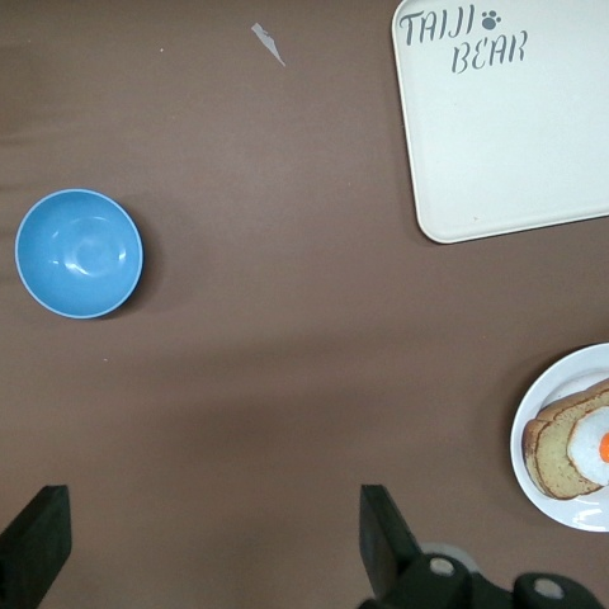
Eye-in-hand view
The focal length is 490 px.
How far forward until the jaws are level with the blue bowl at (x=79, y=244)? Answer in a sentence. The remaining forward travel before the fingers are even with the blue bowl at (x=79, y=244) is 395 mm.
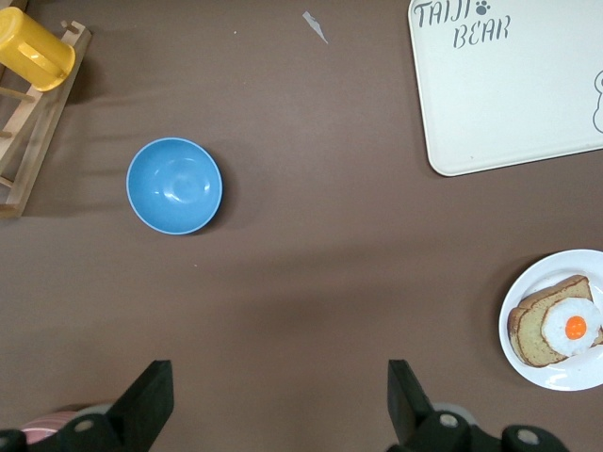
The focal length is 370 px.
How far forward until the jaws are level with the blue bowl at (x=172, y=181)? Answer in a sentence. The remaining forward travel before the fingers are even with the blue bowl at (x=172, y=181) is 390 mm.
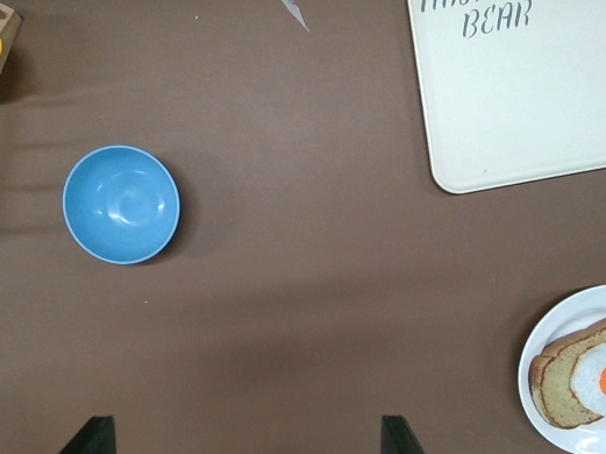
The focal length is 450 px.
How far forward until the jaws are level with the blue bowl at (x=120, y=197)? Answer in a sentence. The remaining forward travel before the fingers are even with the blue bowl at (x=120, y=197) is 395 mm.
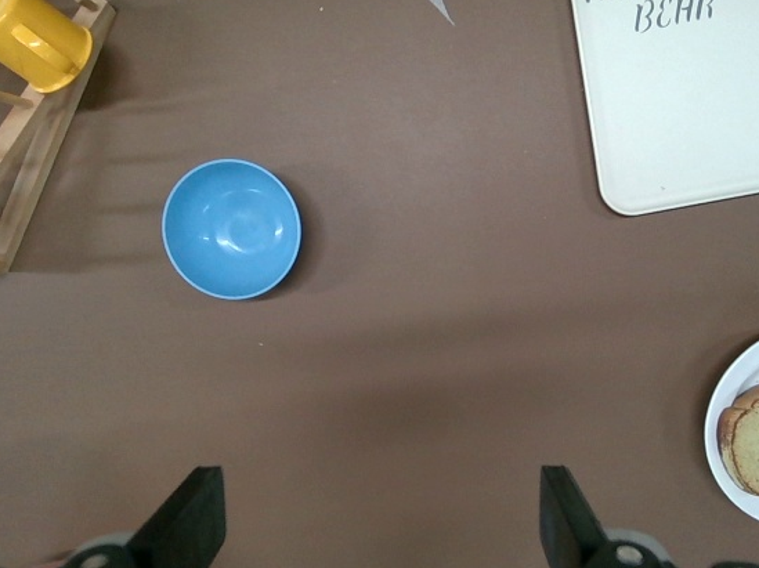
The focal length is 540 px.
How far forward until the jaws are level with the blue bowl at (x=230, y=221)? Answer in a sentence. The remaining forward travel before the fingers are even with the blue bowl at (x=230, y=221) is 395 mm.
